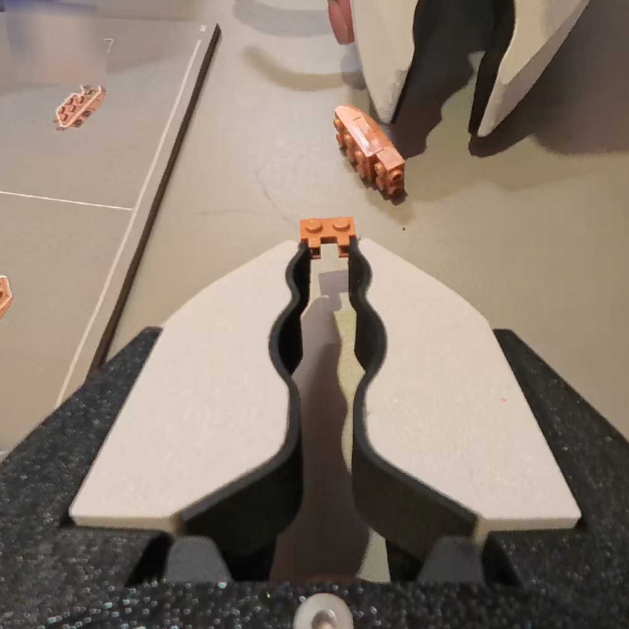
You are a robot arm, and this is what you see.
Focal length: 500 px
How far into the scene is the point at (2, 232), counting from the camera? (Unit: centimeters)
19.1 cm
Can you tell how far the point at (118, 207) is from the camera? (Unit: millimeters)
187 mm
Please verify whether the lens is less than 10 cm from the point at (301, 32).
Nope
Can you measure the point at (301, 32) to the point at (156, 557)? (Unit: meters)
0.206 m
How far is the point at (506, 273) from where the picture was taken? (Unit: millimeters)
159 mm
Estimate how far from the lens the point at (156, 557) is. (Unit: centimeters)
6.3 cm
